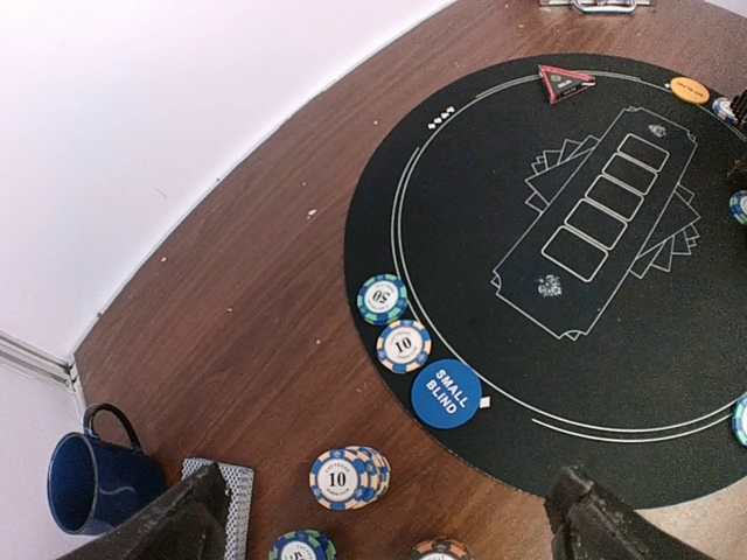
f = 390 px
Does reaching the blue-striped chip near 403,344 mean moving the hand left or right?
It's right for the blue-striped chip near 403,344.
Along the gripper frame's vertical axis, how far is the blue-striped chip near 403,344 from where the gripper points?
It's 0.065 metres down.
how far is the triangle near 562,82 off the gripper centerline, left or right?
From here, 0.193 metres to the right.
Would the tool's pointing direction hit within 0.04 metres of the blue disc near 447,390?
no
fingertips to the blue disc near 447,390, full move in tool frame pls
You'd move 0.041 metres to the right, 0.082 metres down and 0.148 metres forward.
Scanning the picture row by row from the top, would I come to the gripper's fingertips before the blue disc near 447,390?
No.
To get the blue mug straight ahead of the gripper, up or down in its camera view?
Camera frame says down.
